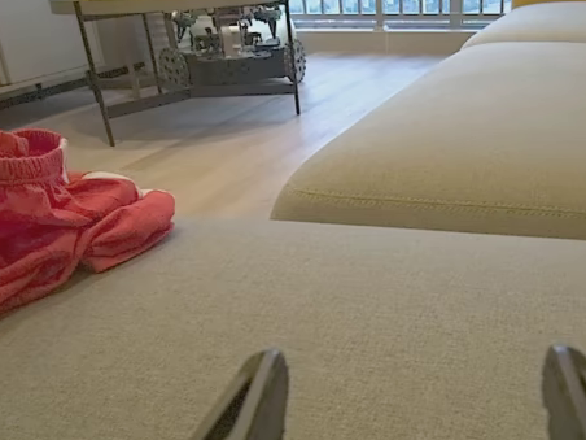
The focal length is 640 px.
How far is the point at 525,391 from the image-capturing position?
0.944ft

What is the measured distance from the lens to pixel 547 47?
1.492 m

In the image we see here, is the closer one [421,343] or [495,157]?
[421,343]

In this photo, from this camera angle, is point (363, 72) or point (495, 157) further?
point (363, 72)

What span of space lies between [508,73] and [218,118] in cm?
167.0

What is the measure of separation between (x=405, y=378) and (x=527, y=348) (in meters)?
0.069

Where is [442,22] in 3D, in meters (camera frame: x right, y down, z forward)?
(0.941, -1.227, 4.110)

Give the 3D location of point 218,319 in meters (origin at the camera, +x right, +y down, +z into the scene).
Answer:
(-0.044, 0.060, 0.391)

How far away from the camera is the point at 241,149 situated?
2285mm

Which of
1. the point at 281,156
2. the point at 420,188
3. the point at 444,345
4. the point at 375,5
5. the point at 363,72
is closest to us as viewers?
the point at 444,345

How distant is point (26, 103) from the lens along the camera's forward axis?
3270 mm

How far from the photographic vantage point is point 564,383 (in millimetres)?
89

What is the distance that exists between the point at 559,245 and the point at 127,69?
10.469 feet

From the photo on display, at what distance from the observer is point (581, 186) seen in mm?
654

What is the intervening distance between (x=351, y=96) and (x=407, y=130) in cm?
214.3

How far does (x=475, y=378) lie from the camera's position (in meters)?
0.303

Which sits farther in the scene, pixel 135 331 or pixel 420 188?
pixel 420 188

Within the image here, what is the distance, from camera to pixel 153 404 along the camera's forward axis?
323 millimetres

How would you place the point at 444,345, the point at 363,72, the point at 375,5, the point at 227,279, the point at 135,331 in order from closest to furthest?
the point at 444,345
the point at 135,331
the point at 227,279
the point at 363,72
the point at 375,5

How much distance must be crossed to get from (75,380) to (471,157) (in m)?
0.528

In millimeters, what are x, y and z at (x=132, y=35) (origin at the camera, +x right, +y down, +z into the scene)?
(-771, -895, 3507)

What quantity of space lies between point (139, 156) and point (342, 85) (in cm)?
130.0

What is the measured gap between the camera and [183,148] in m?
2.333
